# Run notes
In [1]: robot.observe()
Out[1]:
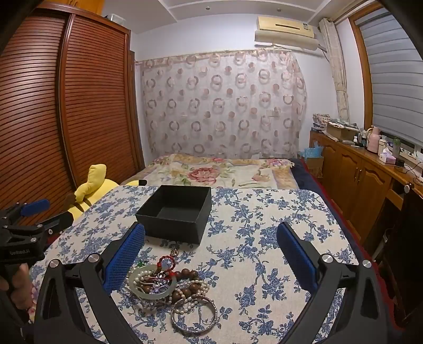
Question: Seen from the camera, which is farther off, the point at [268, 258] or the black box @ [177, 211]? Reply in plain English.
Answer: Given the point at [268, 258] and the black box @ [177, 211], the farther one from the lens is the black box @ [177, 211].

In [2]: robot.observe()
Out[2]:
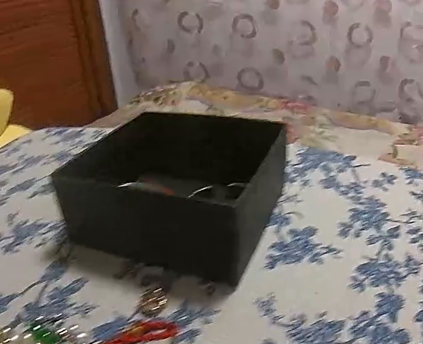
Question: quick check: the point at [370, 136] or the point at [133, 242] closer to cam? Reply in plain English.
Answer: Comparing how far the point at [370, 136] and the point at [133, 242] are from the camera, the nearer is the point at [133, 242].

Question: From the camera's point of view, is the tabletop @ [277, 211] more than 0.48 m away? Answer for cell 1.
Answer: no

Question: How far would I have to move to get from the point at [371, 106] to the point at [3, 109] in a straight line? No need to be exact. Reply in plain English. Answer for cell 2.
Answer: Measured in 3D, the distance from the point at [371, 106] to the point at [3, 109] is 1.9 m.

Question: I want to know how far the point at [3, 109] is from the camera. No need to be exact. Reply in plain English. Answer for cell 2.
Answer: The distance between the camera and the point at [3, 109] comes out to 0.7 m.

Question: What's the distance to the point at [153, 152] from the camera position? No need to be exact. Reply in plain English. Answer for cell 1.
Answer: From where the picture was taken, the point at [153, 152] is about 2.4 m away.

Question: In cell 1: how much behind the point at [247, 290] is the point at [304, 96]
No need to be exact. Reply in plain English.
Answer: The front-to-back separation from the point at [247, 290] back to the point at [304, 96] is 1.5 m.

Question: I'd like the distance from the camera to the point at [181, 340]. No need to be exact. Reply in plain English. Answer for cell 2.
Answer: The point at [181, 340] appears at a camera distance of 0.2 m.

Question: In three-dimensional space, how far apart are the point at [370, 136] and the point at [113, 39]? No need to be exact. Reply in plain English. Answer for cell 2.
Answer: The direct distance between the point at [370, 136] and the point at [113, 39] works out to 1.7 m.

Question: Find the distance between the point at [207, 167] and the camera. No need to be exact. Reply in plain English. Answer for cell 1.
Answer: The distance between the lens and the point at [207, 167] is 1.4 m.

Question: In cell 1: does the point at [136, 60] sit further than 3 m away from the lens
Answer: no

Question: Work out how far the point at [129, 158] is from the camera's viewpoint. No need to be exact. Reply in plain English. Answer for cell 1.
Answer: By my estimate, the point at [129, 158] is 1.3 m from the camera.

